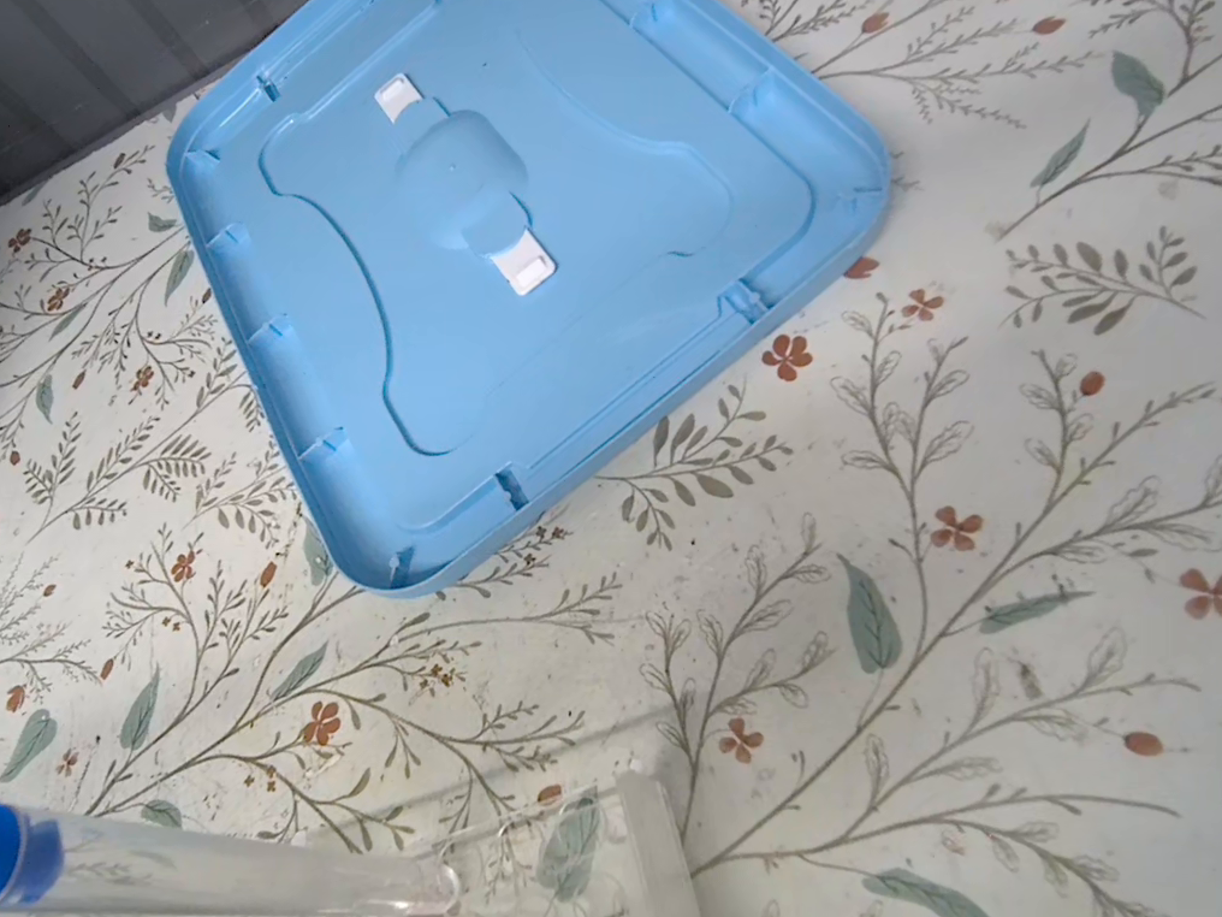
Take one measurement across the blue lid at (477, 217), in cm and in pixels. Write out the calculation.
Physical size: about 25.1 cm
Edges: (260, 396), (728, 11)
Size in the image = sqrt((728 - 260)^2 + (396 - 11)^2) = 606 px
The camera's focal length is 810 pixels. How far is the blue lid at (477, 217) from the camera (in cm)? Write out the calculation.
Distance from the camera = focal length * physical size / size in the image = 810 * 25.1 / 606 = 33.5 cm
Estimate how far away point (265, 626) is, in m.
0.324
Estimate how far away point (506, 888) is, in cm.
25.1
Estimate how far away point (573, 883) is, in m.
0.244
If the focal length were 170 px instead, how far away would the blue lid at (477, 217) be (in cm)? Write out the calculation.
Distance from the camera = focal length * physical size / size in the image = 170 * 25.1 / 606 = 7.0 cm
